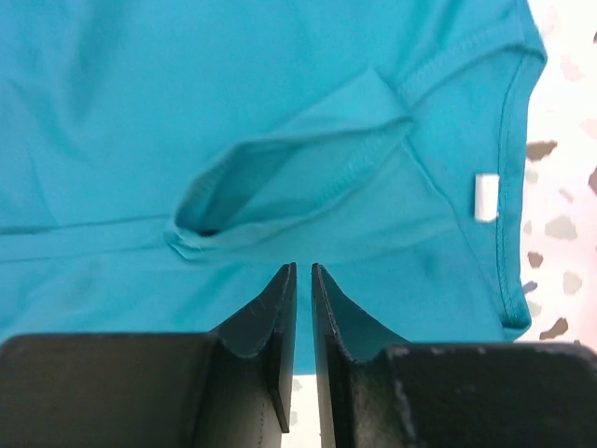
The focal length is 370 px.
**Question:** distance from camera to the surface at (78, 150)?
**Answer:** 222 millimetres

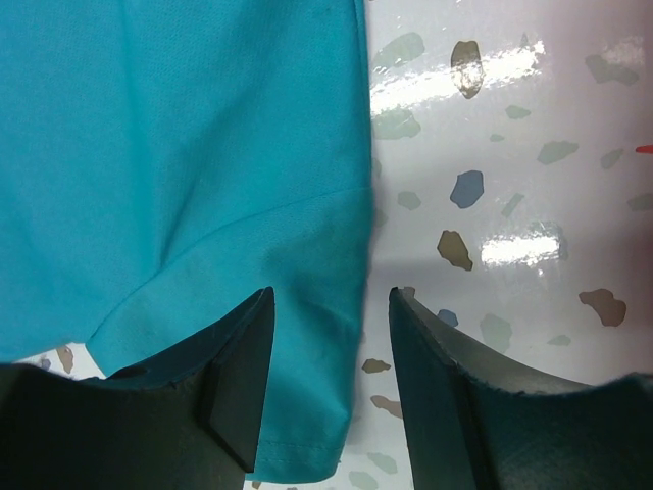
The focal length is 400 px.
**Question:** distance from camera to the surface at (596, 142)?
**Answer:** 147 millimetres

